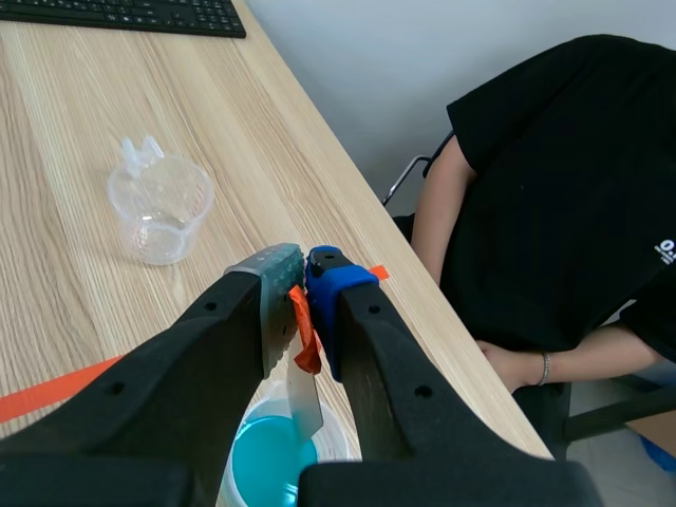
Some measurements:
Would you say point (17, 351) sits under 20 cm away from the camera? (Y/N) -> N
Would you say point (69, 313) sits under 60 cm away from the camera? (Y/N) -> Y
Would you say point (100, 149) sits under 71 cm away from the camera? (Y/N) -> Y
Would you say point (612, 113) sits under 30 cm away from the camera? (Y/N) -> N
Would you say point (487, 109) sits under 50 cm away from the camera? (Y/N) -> N
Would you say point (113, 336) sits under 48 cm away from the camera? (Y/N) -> Y
